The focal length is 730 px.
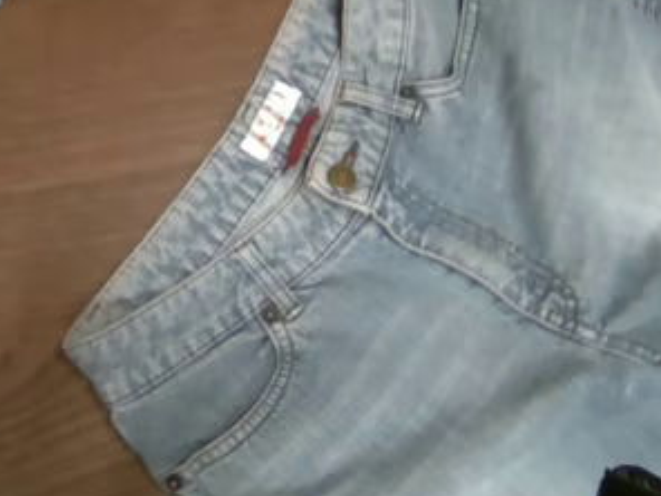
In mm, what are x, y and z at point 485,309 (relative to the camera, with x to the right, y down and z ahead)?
(92, 37, 452)

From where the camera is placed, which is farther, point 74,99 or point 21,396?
point 74,99

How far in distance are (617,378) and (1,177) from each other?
0.389 m

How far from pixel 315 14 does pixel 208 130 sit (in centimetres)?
10.3

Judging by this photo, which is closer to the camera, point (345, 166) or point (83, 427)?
point (83, 427)

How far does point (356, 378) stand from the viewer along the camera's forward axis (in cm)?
43.0

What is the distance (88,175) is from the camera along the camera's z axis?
417 mm

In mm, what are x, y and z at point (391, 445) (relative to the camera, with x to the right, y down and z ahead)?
(34, 114, 428)

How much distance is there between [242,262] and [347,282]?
6.4 cm

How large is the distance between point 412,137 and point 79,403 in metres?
0.255

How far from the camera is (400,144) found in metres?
0.457

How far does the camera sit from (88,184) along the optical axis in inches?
16.38

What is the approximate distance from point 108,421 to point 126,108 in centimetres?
18.4

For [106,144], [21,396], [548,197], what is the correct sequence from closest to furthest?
[21,396] → [106,144] → [548,197]

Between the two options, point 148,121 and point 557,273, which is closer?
point 148,121

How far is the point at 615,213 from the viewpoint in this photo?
45.4 cm

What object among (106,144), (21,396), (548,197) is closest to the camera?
(21,396)

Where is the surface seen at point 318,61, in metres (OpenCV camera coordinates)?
(-0.009, -0.117, 0.455)

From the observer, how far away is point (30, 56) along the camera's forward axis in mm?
420

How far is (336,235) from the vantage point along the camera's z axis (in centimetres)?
44.0

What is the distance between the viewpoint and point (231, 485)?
1.337 ft

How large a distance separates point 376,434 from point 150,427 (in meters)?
0.130

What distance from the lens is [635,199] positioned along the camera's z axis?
45.5cm
